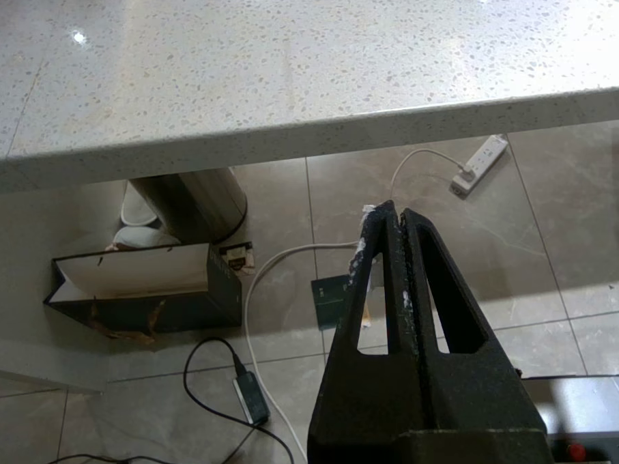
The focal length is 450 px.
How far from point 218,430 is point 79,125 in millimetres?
859

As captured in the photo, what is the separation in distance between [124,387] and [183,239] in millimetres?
374

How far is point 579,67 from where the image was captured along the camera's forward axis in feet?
0.966

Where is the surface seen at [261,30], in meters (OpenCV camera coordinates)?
(-0.034, -0.150, 0.338)

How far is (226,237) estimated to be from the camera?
1221 mm

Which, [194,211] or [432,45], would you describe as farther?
[194,211]

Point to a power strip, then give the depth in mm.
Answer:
[480, 165], 1199 mm

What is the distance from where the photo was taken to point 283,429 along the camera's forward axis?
3.238ft

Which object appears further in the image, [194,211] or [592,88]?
[194,211]

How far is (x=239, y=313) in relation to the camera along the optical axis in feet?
3.599

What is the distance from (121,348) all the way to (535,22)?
1099 mm

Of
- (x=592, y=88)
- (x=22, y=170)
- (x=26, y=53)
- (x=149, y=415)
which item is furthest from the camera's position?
(x=149, y=415)

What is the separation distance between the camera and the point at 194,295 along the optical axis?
2.942 feet

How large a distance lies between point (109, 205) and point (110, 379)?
1.376 feet

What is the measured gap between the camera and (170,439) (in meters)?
1.009

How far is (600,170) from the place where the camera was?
1.184m

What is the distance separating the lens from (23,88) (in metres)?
0.333

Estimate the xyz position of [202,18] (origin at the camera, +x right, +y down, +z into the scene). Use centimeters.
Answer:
(-8.0, -16.2, 35.1)
